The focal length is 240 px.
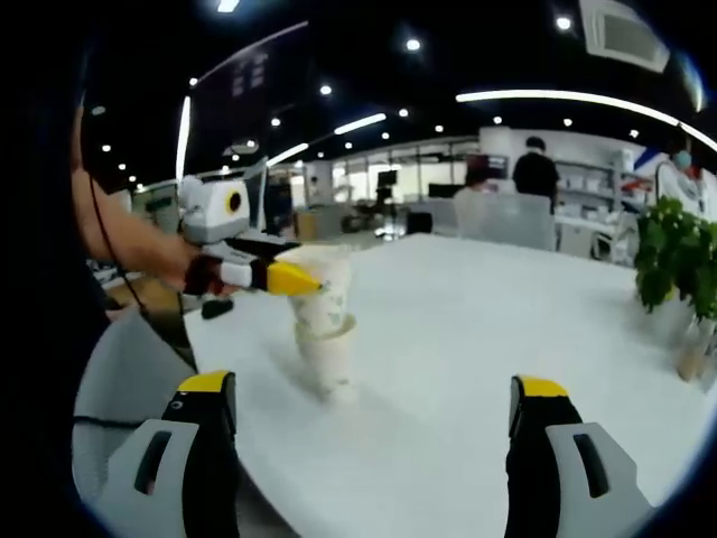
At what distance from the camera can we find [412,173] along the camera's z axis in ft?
17.55

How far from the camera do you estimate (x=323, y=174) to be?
5.39 meters

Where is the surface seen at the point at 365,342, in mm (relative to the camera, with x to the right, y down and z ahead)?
(-7, 119, 396)

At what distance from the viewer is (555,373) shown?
24.7cm

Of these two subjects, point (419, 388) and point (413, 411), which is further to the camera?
point (419, 388)

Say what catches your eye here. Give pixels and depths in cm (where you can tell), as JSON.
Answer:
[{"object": "plant", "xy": [672, 263]}, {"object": "held cup", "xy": [324, 311], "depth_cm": 22.4}, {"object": "counter", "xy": [471, 336], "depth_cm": 37.8}]

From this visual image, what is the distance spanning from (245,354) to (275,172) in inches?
236.59

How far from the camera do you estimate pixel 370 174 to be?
5388 mm

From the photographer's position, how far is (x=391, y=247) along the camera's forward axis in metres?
1.05

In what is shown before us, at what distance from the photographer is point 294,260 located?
0.690 feet

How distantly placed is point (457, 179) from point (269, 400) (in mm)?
5466

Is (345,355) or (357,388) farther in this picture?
(357,388)

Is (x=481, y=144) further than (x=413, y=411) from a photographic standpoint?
Yes

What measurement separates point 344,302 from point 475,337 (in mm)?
264

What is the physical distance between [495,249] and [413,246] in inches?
14.74

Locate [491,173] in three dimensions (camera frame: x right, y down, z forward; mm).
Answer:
(1572, -1294, 2583)

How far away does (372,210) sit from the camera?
5526 mm

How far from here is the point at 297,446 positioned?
20.1 centimetres
